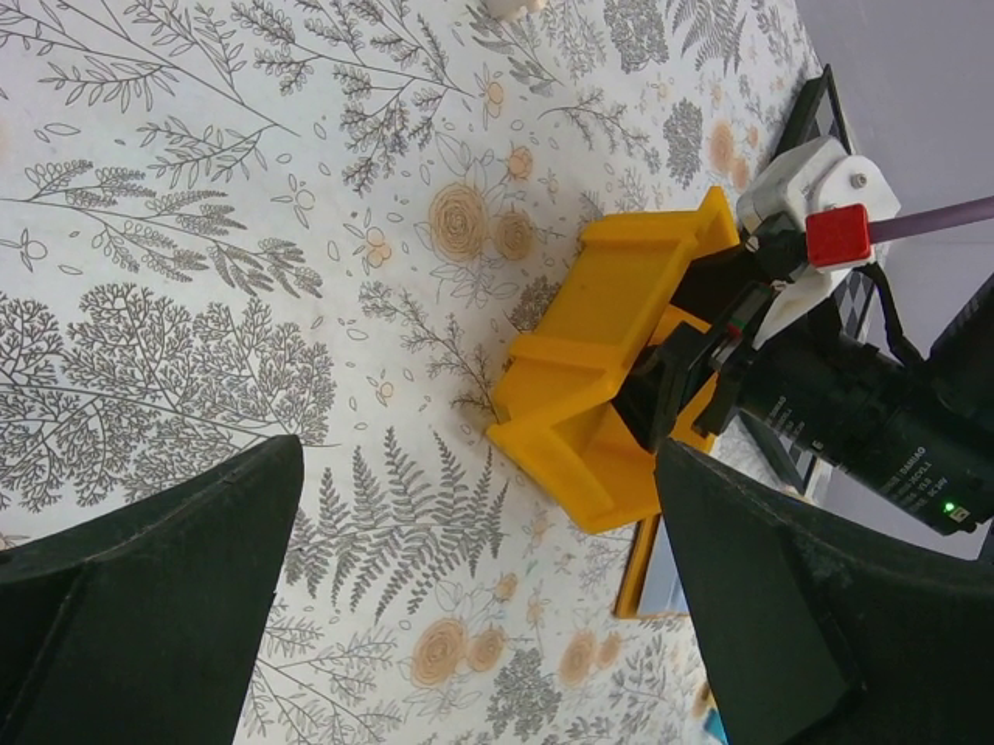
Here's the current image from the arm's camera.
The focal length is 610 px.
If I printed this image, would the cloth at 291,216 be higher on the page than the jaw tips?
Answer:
Yes
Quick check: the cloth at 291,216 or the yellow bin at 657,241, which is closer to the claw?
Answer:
The cloth
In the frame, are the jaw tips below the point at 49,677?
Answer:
No
